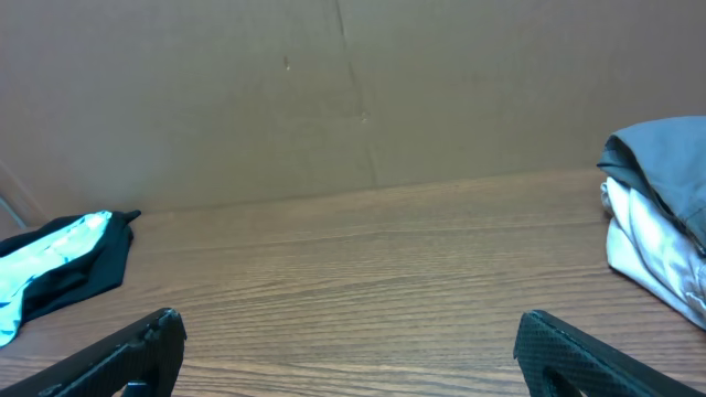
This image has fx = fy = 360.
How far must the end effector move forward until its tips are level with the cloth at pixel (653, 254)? 7.4in
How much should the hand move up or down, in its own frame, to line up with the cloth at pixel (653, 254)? Down 4.0in
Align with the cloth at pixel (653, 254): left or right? Right
